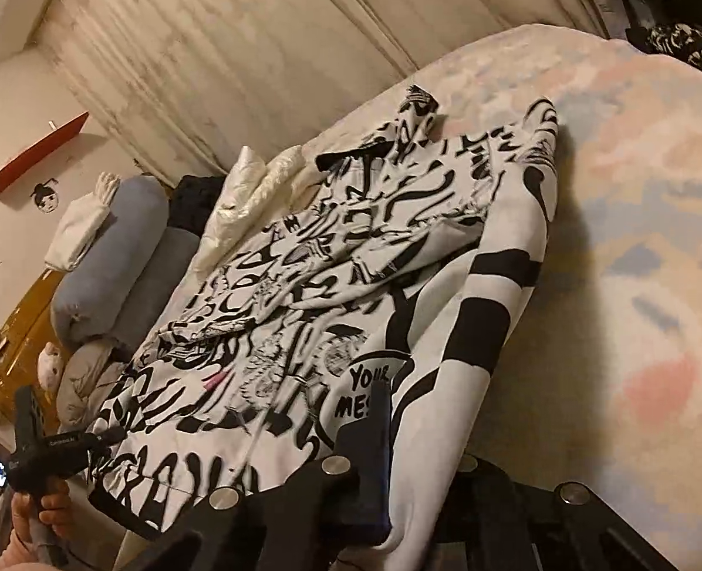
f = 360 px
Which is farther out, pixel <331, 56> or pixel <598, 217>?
pixel <331, 56>
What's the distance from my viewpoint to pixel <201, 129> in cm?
about 209cm
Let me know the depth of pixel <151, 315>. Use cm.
about 144cm
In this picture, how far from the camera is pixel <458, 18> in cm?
about 131cm
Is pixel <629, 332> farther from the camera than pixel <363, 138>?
nope
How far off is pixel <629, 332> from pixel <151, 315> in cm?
about 166cm
